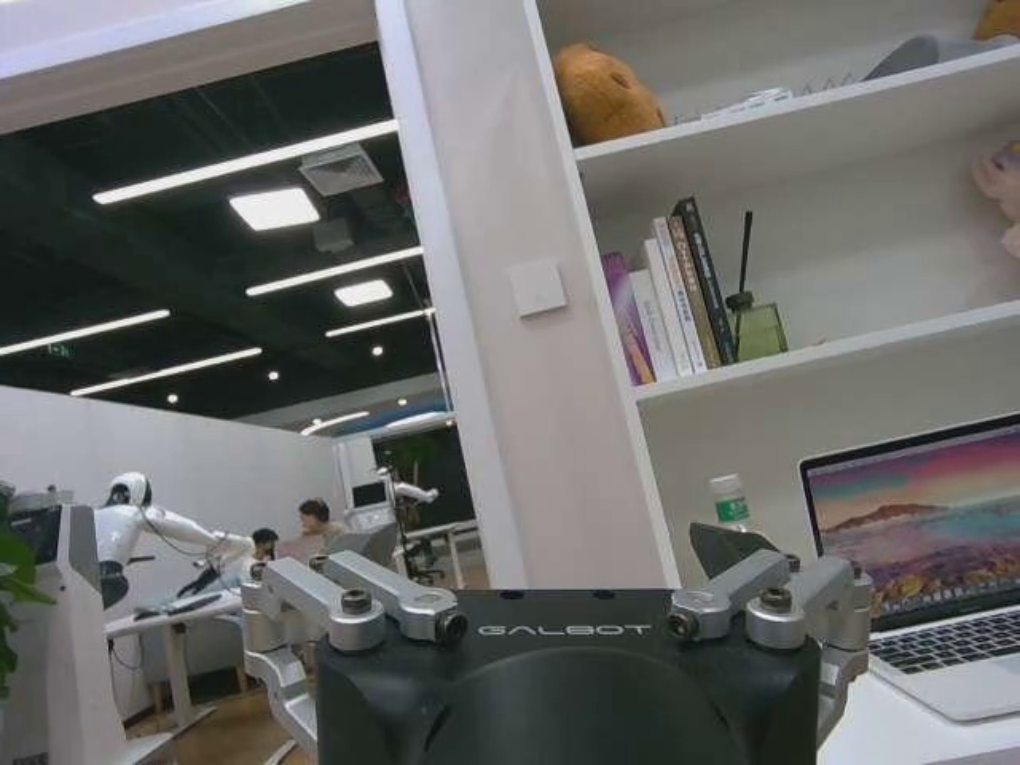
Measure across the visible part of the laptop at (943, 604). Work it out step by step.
Actual size ≈ 28.5 cm
Endpoints: (908, 436), (968, 719)
Size in the image = sqrt((968 - 908)^2 + (719 - 436)^2) = 289 px
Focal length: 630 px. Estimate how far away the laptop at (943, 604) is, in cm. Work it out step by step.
Depth = focal length * actual size / size in the image = 630 * 28.5 / 289 = 62.1 cm
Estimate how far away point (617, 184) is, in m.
0.973
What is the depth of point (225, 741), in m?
3.139
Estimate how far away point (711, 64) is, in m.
1.119
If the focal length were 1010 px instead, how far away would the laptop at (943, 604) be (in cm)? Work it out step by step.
Depth = focal length * actual size / size in the image = 1010 * 28.5 / 289 = 99.6 cm
